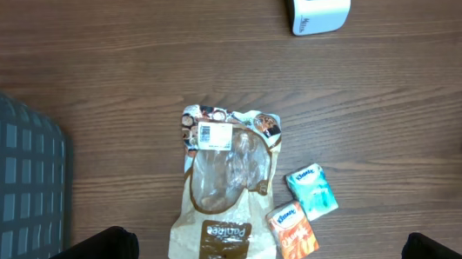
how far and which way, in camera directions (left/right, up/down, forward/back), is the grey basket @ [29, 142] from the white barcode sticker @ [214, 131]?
left 0.187 meters, down 0.017 meters, back 0.100 meters
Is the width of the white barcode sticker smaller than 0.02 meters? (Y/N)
N
